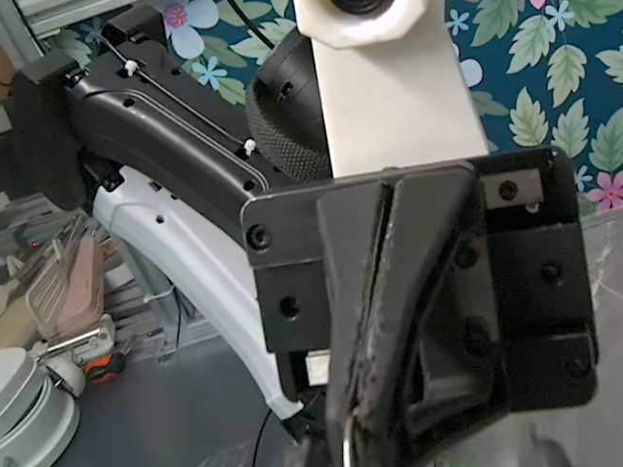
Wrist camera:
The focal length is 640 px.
point (537, 12) distance to camera ... 656 mm
distance from camera to point (375, 106) ... 200 mm
depth reading for point (187, 185) ... 376 mm
point (111, 421) distance to camera ... 769 mm
point (505, 79) distance from viewpoint ... 700 mm
Euclidean point (111, 421)–point (375, 106) ... 647 mm
point (187, 185) ↔ point (53, 431) distance ... 470 mm
point (53, 431) distance from lens ... 754 mm
